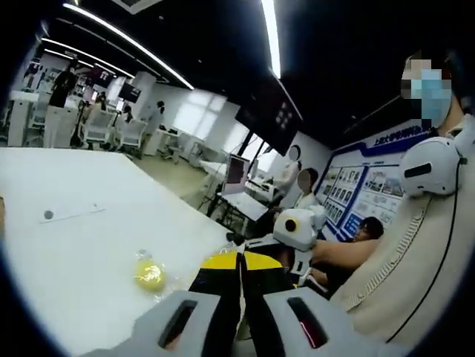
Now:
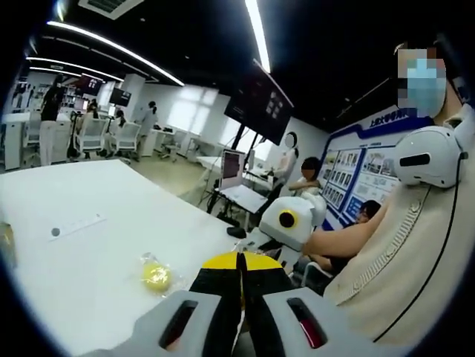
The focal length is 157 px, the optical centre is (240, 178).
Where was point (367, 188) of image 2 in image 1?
[366, 206]
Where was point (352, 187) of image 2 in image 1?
[352, 203]
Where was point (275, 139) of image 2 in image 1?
[282, 149]
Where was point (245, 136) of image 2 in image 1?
[252, 144]
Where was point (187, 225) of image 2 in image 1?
[186, 226]
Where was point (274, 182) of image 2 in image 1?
[274, 193]
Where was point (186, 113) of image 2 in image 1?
[193, 117]
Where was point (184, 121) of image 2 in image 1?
[190, 125]
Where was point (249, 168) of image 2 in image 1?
[251, 177]
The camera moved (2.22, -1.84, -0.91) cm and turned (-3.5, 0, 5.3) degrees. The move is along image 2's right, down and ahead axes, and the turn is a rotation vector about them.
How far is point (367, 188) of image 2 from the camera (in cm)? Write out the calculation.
Match in image 1: (366, 206)
Lens distortion: too large to triangulate
Estimated depth ≈ 157.3 cm
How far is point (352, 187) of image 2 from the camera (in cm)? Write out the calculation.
Match in image 1: (352, 203)
Lens distortion: too large to triangulate
Estimated depth ≈ 196.8 cm
